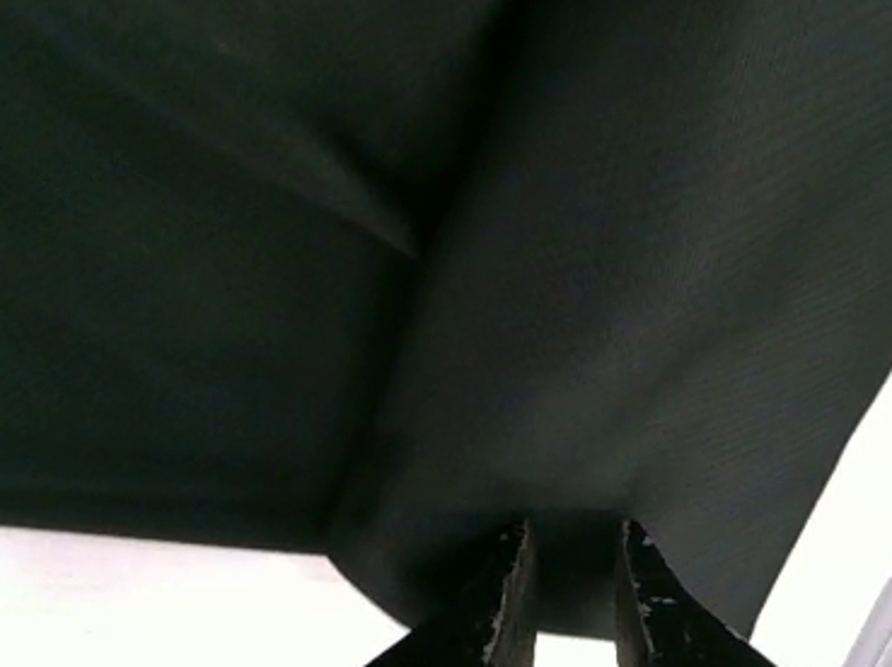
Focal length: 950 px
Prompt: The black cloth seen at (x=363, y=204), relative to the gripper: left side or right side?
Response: Left.

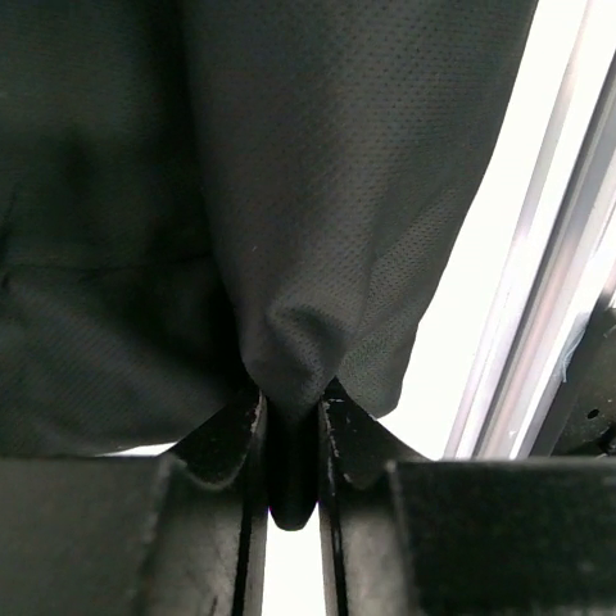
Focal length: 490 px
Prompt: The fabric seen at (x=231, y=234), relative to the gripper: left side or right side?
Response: Left.

